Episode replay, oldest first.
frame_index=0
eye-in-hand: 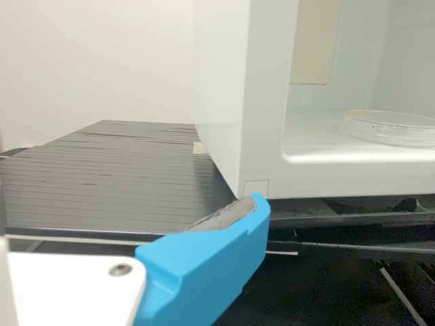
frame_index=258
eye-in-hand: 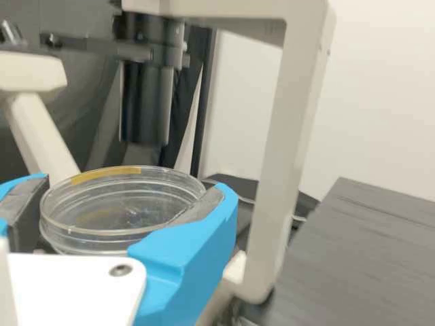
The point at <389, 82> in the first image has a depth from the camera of 19.1 inches.
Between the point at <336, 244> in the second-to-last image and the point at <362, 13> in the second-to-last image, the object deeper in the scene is the point at <362, 13> in the second-to-last image.
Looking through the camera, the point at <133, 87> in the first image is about 41.2 inches away.
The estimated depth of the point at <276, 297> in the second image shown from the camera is 10.3 inches.
